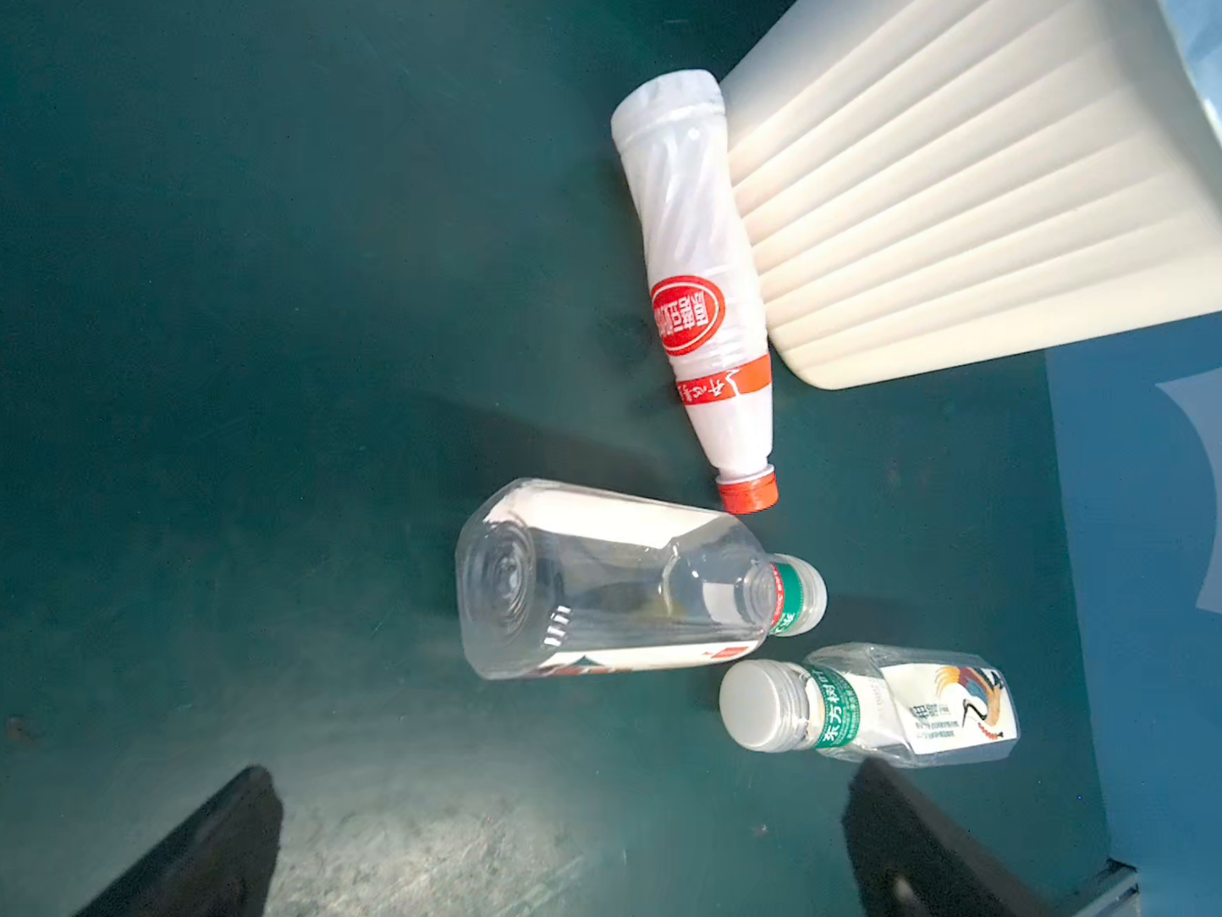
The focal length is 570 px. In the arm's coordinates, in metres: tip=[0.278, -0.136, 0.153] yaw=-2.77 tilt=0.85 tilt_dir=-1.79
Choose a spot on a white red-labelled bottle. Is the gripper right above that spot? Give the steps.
White red-labelled bottle: pixel (671, 114)
Where the gripper would land: (353, 671)
Error right in the image ≈ 0.109 m
Error up in the image ≈ 0.225 m
Image right, in the arm's axes = (cos(yaw), sin(yaw)) = (cos(-2.77), sin(-2.77)) = (-0.932, -0.363)
Image up, in the arm's axes = (-sin(yaw), cos(yaw)) = (0.363, -0.932)
Move = error right × image right + error up × image up = 0.109 × (-0.932, -0.363) + 0.225 × (0.363, -0.932) = (-0.020, -0.249) m
Goal = tip + move = (0.278, -0.136) + (-0.020, -0.249) = (0.258, -0.385) m
Length of the move = √((-0.020)² + (-0.249)²) = 0.250 m
Lined up (within 0.02 m)? 0.250 ≥ 0.02, so no
